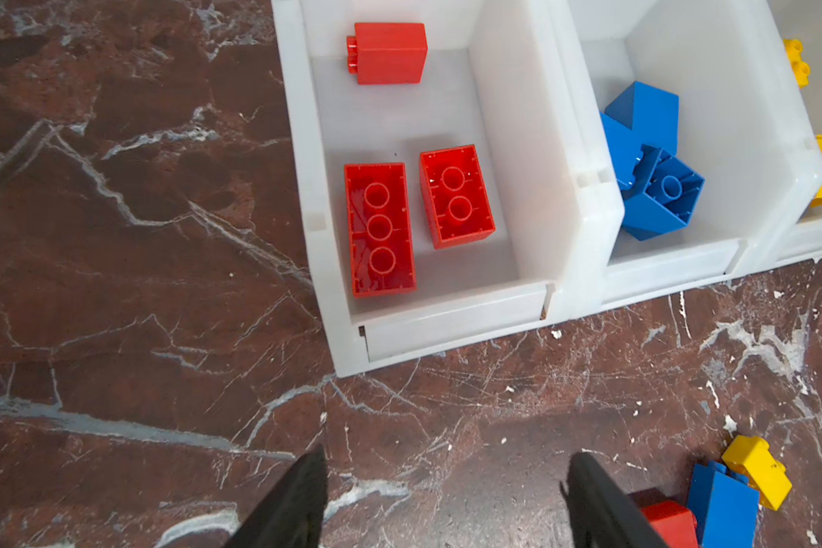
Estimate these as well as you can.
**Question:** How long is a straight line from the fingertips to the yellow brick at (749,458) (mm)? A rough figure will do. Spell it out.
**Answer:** Two hundred thirty-eight millimetres

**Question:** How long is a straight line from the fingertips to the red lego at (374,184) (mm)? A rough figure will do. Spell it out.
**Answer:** One hundred forty-seven millimetres

